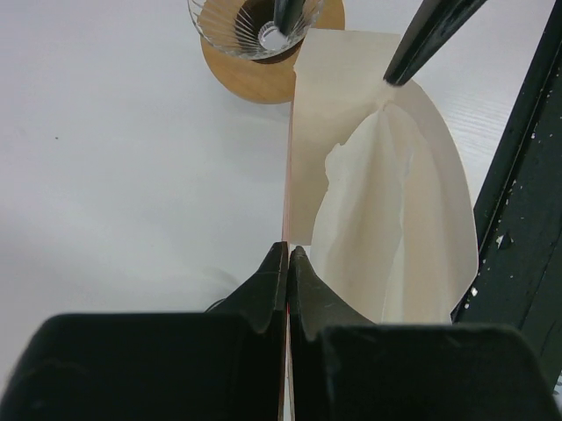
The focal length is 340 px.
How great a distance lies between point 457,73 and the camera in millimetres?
389

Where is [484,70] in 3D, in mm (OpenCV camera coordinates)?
(225, -160, 385)

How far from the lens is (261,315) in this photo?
76 mm

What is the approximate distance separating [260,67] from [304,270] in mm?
217

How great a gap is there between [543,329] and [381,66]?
0.378 m

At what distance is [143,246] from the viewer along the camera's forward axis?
45.0cm

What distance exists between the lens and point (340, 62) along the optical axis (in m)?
0.158

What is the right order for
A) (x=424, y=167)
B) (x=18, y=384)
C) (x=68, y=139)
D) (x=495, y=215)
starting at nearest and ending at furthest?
(x=18, y=384) → (x=424, y=167) → (x=495, y=215) → (x=68, y=139)

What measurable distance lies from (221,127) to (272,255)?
0.337 meters

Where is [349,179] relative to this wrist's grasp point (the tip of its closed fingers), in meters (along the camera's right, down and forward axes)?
(0.028, -0.034, 0.007)

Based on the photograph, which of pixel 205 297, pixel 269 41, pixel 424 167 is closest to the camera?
pixel 424 167

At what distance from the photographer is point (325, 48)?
0.157 meters

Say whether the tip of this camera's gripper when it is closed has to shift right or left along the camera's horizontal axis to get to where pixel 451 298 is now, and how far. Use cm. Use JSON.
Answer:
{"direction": "right", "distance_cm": 6.6}

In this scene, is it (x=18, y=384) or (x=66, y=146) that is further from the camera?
(x=66, y=146)

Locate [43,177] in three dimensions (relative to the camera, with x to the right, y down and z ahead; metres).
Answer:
(-0.337, -0.047, 0.473)

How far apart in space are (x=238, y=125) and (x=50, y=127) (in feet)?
0.886

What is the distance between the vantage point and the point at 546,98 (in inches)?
14.73

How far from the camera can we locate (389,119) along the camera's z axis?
15.4cm

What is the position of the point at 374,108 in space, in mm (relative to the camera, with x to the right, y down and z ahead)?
(42, -48, 160)

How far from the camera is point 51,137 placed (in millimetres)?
470

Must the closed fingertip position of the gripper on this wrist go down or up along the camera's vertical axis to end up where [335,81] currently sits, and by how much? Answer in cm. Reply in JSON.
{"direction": "up", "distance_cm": 8.0}

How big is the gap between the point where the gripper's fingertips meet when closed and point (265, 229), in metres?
0.277

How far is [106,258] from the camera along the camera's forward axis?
18.07 inches

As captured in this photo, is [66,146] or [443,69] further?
[66,146]

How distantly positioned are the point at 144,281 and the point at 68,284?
0.116 meters

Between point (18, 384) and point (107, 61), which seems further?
point (107, 61)

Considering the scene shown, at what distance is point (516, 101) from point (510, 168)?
0.249 ft
